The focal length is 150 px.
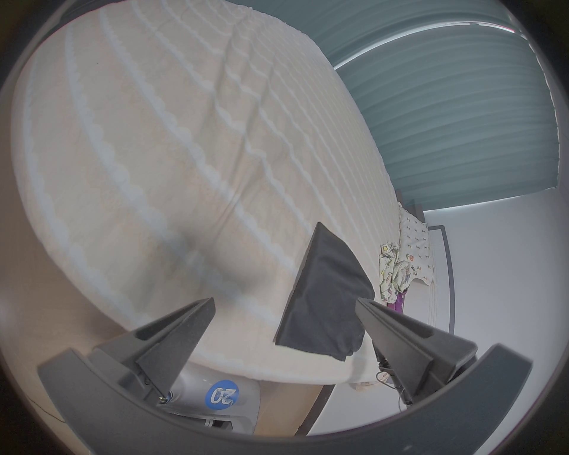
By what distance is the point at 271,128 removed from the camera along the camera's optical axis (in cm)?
23.0

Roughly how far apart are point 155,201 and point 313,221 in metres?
0.23

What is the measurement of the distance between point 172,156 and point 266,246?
15.0 cm

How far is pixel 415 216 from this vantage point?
1408mm

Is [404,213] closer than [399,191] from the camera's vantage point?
Yes

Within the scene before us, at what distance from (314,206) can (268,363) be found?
0.872ft

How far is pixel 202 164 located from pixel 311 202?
0.626 feet

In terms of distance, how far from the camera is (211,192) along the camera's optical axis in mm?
154

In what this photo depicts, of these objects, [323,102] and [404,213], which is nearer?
[323,102]

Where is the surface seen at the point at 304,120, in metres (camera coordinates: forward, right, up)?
(0.307, 0.048, 0.247)

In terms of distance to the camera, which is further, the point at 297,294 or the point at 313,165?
the point at 313,165

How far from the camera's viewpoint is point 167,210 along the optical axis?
12.2 centimetres

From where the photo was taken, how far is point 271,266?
0.652 feet

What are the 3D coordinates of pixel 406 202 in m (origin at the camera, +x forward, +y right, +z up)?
(1.587, 1.516, 0.315)

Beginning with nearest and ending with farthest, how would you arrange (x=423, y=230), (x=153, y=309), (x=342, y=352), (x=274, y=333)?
(x=153, y=309), (x=274, y=333), (x=342, y=352), (x=423, y=230)

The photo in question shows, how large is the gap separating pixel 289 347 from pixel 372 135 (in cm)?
171.0

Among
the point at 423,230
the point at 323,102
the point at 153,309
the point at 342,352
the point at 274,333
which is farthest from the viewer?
the point at 423,230

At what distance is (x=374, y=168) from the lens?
0.75m

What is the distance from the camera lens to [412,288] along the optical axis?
3.337 ft

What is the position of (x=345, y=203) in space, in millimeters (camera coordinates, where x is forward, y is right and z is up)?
(386, 163, 65)

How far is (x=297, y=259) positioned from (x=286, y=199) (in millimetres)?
94

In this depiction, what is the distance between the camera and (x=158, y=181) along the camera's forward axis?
117 mm

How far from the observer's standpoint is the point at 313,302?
0.739 feet
